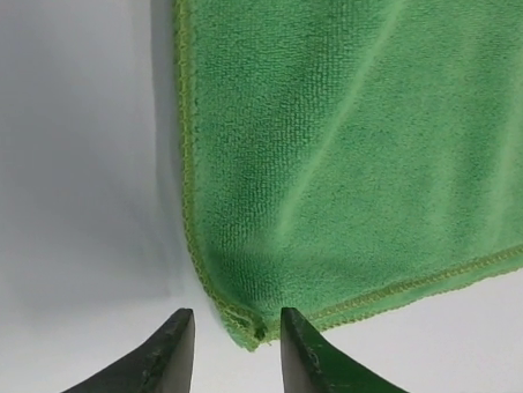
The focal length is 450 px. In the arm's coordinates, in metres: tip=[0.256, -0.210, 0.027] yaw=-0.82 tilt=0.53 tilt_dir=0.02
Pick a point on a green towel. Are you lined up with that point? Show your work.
Green towel: at (394, 142)
Going straight down, the gripper lands at: (219, 295)
Error right in the image ≈ 0.068 m
Error up in the image ≈ 0.049 m
Image right, in the arm's axes = (cos(yaw), sin(yaw)) = (cos(-0.82), sin(-0.82)) = (0.682, -0.731)
Image up, in the arm's axes = (-sin(yaw), cos(yaw)) = (0.731, 0.682)
Move = error right × image right + error up × image up = 0.068 × (0.682, -0.731) + 0.049 × (0.731, 0.682) = (0.082, -0.016) m
Target = tip + move = (0.256, -0.210) + (0.082, -0.016) = (0.338, -0.226) m
Length of the move = √(0.082² + (-0.016)²) = 0.084 m
Lined up (within 0.02 m)? 0.084 ≥ 0.02, so no
